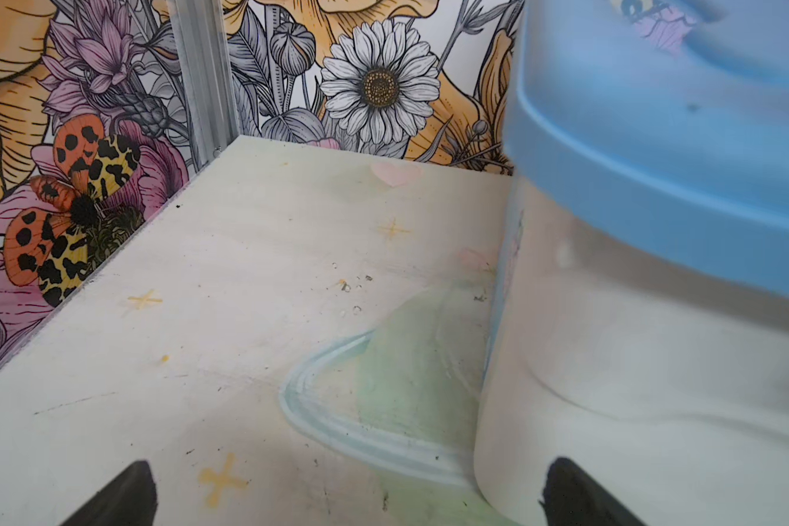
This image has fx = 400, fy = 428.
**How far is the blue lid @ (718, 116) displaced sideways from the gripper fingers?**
Roughly 5.1 centimetres to the right for the blue lid @ (718, 116).

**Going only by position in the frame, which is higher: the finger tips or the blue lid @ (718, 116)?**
In the frame, the blue lid @ (718, 116) appears higher than the finger tips.

